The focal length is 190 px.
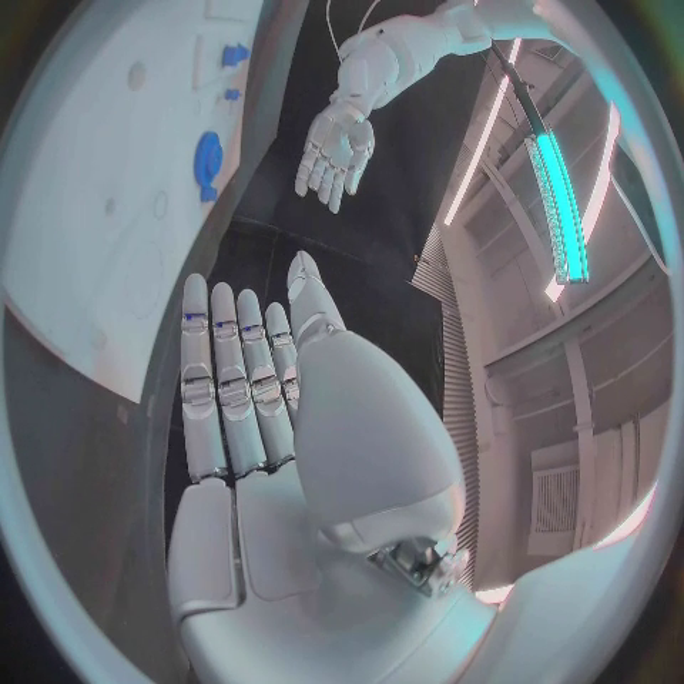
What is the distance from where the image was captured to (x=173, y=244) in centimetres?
16.2

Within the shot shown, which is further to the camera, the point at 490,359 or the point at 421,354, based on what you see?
the point at 490,359

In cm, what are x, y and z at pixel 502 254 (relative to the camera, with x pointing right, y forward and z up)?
(213.6, 181.3, 89.5)

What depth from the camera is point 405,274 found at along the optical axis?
127.2 centimetres

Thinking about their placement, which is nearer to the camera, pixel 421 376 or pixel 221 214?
pixel 221 214

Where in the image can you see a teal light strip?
(559,187)

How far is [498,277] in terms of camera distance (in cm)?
191.0

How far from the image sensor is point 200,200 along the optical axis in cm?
19.2

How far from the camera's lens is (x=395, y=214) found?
3.142ft

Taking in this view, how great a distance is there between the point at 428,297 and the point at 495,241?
5.880 ft

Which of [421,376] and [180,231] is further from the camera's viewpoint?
[421,376]

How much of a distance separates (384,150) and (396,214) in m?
0.303

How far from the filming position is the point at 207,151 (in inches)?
6.12

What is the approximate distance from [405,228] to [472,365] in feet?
3.506

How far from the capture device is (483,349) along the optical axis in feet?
4.915

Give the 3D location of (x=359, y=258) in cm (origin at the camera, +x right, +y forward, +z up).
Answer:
(15.3, 115.5, 41.6)

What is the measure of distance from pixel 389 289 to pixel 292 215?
64.5 cm

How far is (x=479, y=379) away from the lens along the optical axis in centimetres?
136.1
